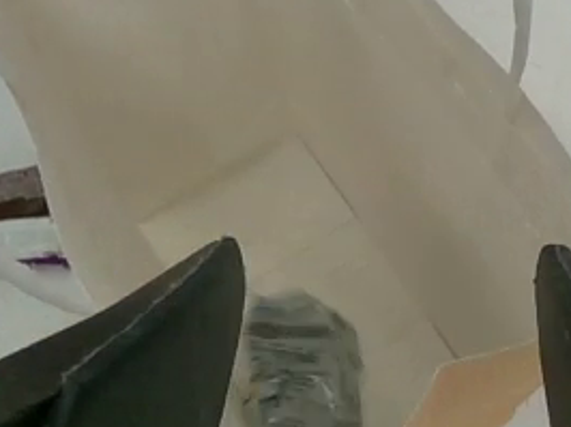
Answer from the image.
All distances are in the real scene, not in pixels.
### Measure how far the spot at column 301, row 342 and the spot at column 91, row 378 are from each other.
375 mm

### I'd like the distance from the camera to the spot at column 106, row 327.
109 mm

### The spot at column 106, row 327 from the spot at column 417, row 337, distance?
370 mm

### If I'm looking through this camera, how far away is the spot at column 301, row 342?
462 mm

